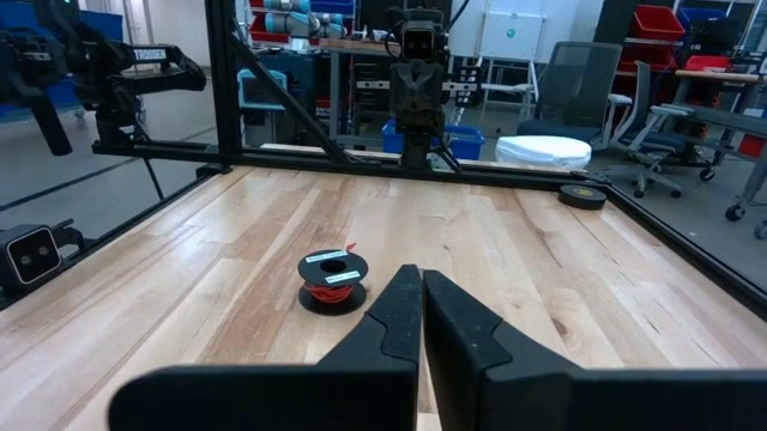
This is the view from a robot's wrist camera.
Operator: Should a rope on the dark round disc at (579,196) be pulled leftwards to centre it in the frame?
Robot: Yes.
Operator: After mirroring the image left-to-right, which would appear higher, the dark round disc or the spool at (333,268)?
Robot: The dark round disc.
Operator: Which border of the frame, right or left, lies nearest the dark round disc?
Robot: Right.
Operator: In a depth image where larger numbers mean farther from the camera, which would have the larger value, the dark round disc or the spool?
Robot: The dark round disc.
